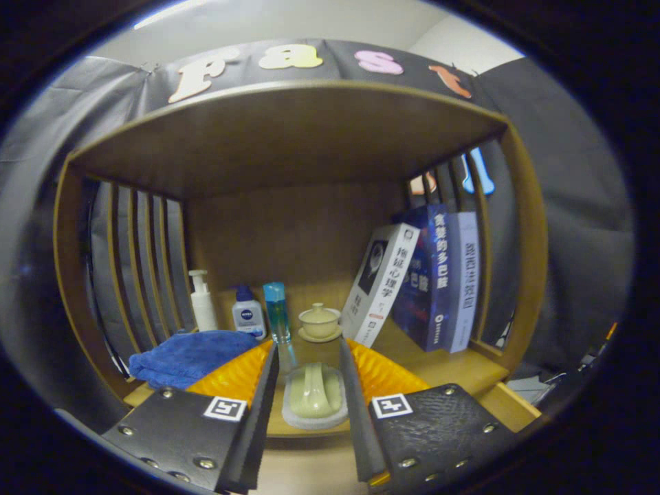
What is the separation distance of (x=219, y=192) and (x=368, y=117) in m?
0.364

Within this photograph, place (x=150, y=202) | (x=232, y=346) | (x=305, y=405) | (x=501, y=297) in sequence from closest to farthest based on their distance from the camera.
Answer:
1. (x=305, y=405)
2. (x=232, y=346)
3. (x=150, y=202)
4. (x=501, y=297)

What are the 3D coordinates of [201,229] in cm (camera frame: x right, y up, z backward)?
(-29.6, 5.0, -46.0)

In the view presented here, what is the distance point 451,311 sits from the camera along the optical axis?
295mm

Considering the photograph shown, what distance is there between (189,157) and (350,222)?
35.6 cm

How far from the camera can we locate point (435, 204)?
0.300 meters

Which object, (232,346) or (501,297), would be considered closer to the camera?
(232,346)

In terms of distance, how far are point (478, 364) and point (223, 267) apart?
0.541m

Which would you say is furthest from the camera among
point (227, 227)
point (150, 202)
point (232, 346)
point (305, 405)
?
point (227, 227)

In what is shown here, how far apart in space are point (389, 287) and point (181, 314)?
0.408 m

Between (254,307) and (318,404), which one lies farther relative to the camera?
(254,307)

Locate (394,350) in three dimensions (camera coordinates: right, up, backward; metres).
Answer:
(0.113, -0.200, -0.336)

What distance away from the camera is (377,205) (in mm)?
504

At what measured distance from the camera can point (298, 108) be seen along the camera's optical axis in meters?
0.179

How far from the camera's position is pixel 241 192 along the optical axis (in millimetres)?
468

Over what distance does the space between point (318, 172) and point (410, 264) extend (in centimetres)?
25.2

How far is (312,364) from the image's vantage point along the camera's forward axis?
0.238 meters

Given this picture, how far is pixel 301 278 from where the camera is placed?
1.599 feet

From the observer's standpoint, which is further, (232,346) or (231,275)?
(231,275)

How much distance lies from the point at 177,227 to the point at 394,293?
46.7cm

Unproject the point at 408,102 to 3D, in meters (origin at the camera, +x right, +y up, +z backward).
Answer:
(0.082, 0.167, -0.171)

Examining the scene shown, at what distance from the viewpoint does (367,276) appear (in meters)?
0.409

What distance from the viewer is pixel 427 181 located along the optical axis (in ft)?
1.335
